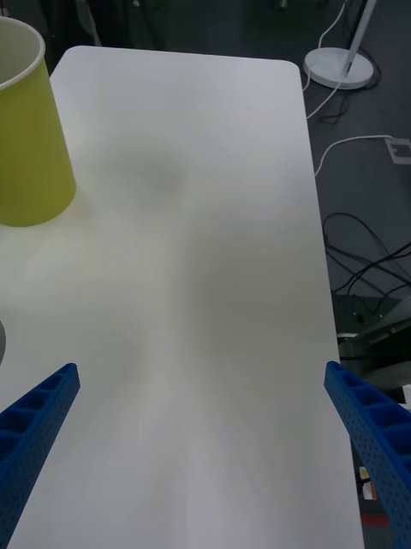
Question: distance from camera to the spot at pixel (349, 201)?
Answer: The depth of the spot at pixel (349, 201) is 1742 mm.

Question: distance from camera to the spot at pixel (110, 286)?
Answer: The depth of the spot at pixel (110, 286) is 492 mm.

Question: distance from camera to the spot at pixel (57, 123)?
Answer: The depth of the spot at pixel (57, 123) is 473 mm.

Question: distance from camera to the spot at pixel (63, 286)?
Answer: The depth of the spot at pixel (63, 286) is 494 mm.

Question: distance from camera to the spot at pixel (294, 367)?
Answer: The depth of the spot at pixel (294, 367) is 424 mm.

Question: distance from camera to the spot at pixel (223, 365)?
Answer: The depth of the spot at pixel (223, 365) is 429 mm.

